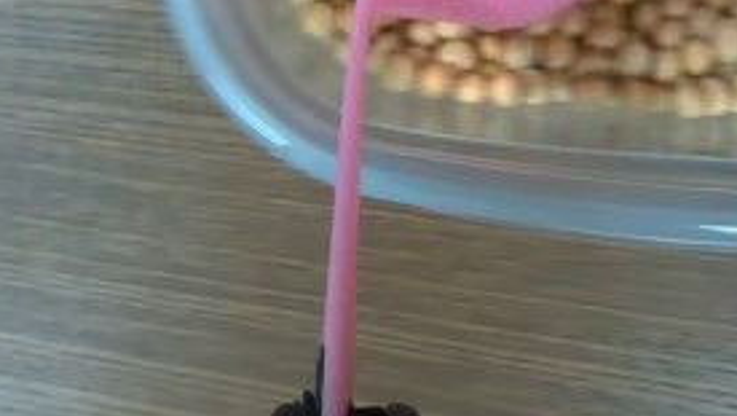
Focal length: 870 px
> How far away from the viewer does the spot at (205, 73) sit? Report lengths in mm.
Maybe 124 millimeters.
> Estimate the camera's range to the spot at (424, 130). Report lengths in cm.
That's 13.9 centimeters.
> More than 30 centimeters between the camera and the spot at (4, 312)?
nope
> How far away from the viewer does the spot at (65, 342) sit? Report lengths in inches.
It's roughly 8.9 inches from the lens.
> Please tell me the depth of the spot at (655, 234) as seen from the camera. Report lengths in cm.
About 12.6 centimeters.
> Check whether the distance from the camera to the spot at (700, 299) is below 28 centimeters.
yep
